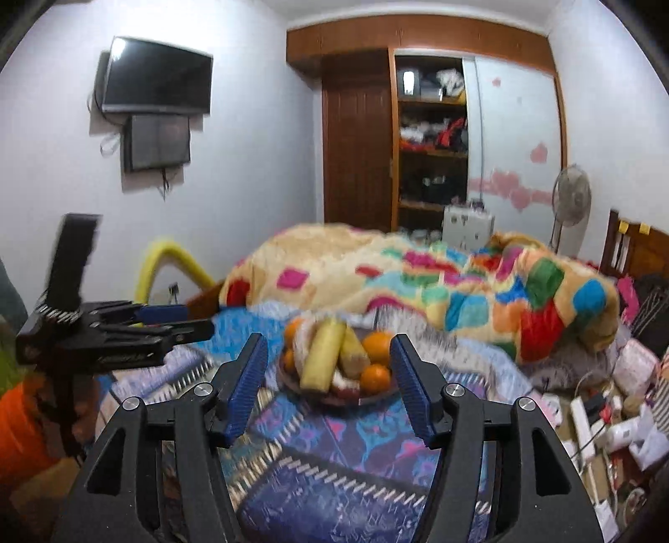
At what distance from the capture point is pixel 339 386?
0.294 metres

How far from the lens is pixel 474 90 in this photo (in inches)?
55.84

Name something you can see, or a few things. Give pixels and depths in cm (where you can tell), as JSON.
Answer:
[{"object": "plate", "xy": [333, 400], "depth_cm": 28.4}, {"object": "wardrobe", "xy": [397, 138], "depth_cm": 182.6}, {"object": "fan", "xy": [571, 196]}, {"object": "wall TV", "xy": [157, 79]}, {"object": "colourful patchwork blanket", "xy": [418, 275], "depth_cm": 80.7}]

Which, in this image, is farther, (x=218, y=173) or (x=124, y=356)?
(x=218, y=173)

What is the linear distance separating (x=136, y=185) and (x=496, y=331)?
5.107 ft

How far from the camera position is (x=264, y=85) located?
1698 millimetres

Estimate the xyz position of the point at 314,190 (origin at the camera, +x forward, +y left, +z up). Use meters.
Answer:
(2.893, 0.147, 1.010)

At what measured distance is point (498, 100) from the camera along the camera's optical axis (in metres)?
1.358

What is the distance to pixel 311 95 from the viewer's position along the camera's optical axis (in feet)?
7.990

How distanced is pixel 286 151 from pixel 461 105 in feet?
5.452

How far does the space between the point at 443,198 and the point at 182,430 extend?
233.2 cm

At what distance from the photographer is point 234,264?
1830 mm

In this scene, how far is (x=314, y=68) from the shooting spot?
2049 mm

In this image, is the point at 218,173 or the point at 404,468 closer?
the point at 404,468

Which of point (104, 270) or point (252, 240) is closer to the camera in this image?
point (104, 270)

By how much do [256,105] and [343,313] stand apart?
1905mm

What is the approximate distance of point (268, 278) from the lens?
821 millimetres

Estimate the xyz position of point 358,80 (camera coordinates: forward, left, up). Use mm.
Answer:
(2245, -355, 2175)
